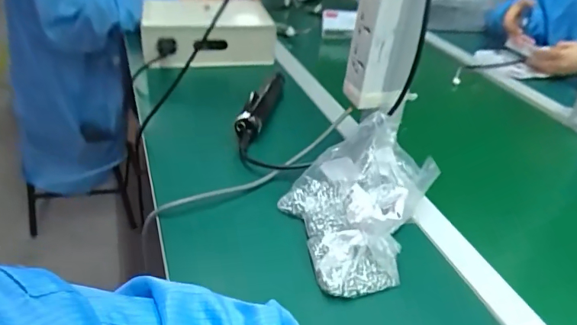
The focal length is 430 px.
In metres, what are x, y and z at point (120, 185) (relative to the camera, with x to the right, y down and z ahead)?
(-0.605, 0.084, 1.562)

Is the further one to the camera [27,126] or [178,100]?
[27,126]

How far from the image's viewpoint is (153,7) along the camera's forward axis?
1105 millimetres

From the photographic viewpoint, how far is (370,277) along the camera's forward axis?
0.450m

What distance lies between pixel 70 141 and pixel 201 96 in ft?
2.637

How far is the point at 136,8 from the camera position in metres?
1.052

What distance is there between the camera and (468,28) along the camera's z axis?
1.269 meters

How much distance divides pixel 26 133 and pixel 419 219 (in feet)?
4.358

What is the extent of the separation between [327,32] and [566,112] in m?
0.590

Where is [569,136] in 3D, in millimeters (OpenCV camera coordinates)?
(545, -50, 843)

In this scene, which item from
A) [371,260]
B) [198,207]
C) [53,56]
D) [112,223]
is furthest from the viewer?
[112,223]

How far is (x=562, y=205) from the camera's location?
83.6 cm

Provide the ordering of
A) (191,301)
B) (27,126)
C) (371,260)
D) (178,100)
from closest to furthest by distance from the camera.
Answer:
1. (191,301)
2. (371,260)
3. (178,100)
4. (27,126)

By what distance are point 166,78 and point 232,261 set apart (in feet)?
1.490

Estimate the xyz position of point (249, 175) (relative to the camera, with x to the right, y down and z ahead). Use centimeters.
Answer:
(-5.5, 1.9, 61.0)

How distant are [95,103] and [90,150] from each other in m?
0.158

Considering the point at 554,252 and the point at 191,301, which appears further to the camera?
the point at 554,252

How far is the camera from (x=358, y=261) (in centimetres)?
45.4

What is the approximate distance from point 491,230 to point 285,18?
2.780 ft

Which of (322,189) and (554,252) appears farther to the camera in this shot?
(554,252)

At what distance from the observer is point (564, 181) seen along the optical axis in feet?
2.768

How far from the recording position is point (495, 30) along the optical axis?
1.280 metres

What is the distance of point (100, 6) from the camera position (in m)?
1.093
